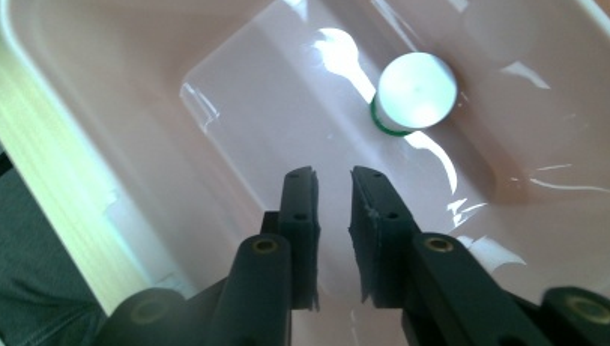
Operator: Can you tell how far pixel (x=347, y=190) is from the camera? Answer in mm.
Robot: 231 mm
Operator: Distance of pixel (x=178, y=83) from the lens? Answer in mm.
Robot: 236 mm
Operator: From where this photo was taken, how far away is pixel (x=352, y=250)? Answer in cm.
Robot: 23.2 cm
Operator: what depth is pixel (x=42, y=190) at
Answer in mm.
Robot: 255 mm
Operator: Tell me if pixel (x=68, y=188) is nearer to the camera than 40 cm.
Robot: yes
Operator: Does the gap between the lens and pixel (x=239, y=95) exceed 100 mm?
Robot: yes
